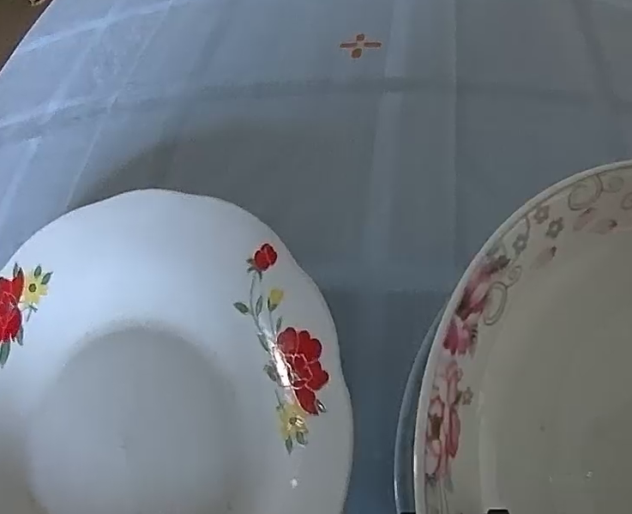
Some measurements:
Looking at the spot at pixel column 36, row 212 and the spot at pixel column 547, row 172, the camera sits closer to the spot at pixel column 547, row 172.
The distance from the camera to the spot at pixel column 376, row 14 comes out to 11 inches.
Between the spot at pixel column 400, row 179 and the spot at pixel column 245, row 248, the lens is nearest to the spot at pixel column 245, row 248.
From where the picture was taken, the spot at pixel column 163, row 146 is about 10 inches away.
